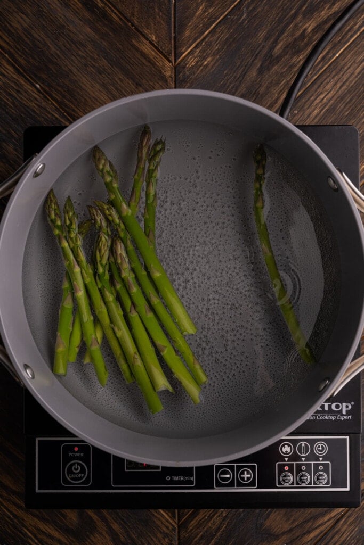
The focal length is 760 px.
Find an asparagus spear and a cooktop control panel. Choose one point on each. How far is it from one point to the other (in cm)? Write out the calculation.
Asparagus spear: pixel (272, 260), depth ≈ 61.8 cm
Cooktop control panel: pixel (221, 477), depth ≈ 63.9 cm
Offset in the image plane ≈ 18.7 cm
Depth offset = 63.9 − 61.8 = 2.1 cm
Distance = √(offset in the image plane² + depth offset²) = √(18.7² + 2.1²) = 18.8 cm
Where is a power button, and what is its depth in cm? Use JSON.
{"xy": [75, 463], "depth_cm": 63.8}
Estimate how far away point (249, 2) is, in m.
0.70
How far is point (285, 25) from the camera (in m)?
0.70
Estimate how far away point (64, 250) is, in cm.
61.0
